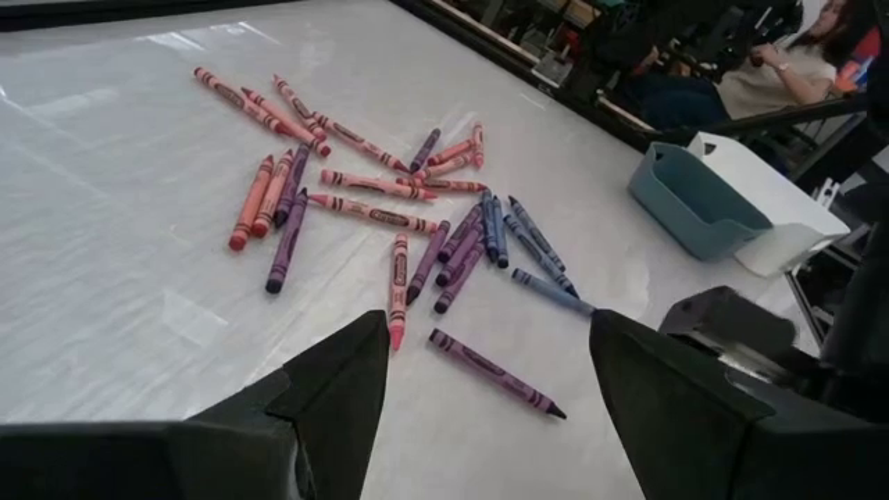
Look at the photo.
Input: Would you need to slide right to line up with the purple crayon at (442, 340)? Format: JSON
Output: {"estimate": false}
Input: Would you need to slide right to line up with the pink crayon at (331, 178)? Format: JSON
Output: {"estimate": false}
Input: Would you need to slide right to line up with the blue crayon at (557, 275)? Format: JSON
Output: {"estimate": true}
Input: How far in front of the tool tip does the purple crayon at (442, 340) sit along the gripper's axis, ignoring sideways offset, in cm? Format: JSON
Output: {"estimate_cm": 11.4}
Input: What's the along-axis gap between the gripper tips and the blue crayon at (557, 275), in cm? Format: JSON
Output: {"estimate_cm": 21.0}
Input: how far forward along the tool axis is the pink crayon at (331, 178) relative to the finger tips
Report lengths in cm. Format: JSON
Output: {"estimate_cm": 19.6}
